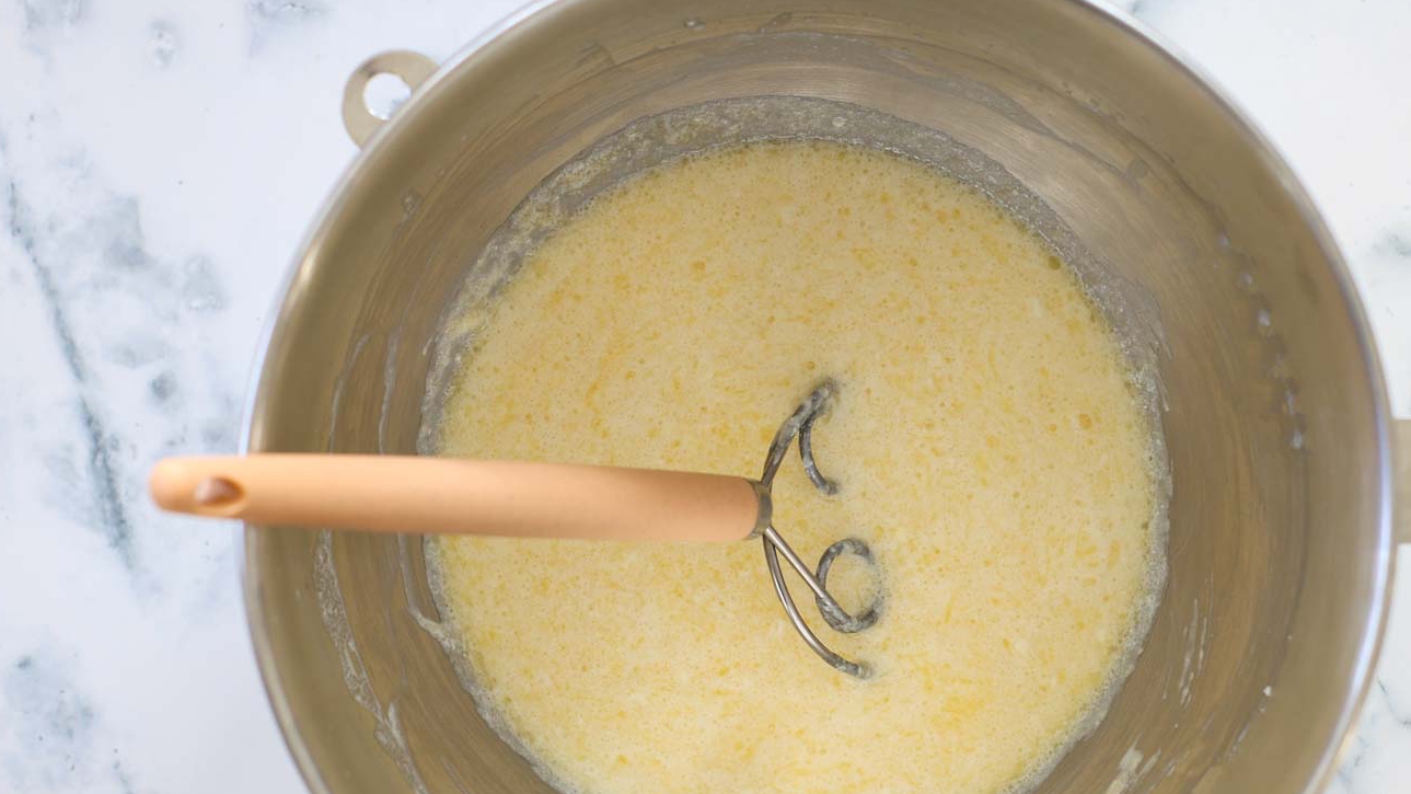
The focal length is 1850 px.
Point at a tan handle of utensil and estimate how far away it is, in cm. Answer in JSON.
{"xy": [463, 496], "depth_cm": 35.5}
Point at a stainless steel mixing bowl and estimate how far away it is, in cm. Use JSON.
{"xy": [1210, 640], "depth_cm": 45.6}
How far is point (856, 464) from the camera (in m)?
0.48
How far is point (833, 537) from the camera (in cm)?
48.1
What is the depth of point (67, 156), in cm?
48.8
